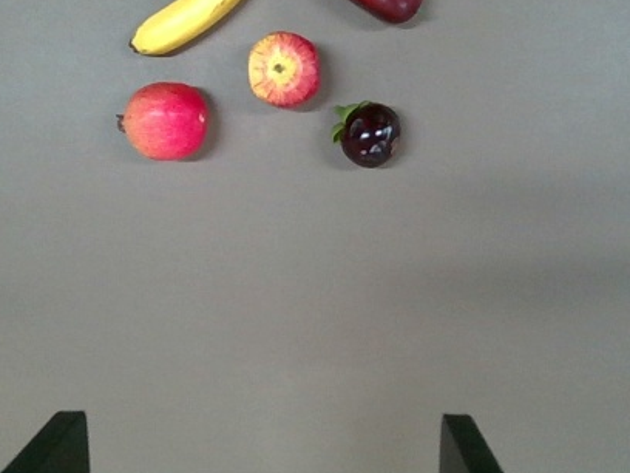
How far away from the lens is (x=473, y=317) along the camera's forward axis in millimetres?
634

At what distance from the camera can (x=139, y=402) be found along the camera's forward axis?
67.5 centimetres

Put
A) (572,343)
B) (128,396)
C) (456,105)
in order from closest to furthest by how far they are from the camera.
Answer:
(456,105) < (572,343) < (128,396)

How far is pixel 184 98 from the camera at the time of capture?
0.553m

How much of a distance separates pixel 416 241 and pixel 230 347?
0.230m

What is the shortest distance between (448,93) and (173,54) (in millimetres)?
278

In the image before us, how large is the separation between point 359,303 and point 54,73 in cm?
39.8

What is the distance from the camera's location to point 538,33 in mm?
574

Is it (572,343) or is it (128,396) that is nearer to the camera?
(572,343)

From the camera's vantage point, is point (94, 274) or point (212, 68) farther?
point (94, 274)

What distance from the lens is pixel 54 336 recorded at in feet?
2.181

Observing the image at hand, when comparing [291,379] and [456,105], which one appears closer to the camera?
[456,105]

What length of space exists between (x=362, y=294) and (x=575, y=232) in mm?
225

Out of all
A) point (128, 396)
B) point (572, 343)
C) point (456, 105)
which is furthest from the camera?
point (128, 396)

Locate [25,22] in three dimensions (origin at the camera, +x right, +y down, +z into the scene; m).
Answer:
(-0.298, -0.220, 0.598)

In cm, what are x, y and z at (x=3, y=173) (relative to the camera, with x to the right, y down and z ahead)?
(-33.5, -6.7, 63.1)

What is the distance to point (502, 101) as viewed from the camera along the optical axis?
589mm

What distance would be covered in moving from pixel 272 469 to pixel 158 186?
34.1 cm

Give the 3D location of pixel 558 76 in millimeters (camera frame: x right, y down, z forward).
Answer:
(236, -156, 581)

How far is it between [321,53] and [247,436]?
423mm

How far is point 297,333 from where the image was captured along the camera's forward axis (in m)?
0.648

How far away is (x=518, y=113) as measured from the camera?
0.590 metres

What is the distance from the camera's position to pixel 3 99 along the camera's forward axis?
61.5cm
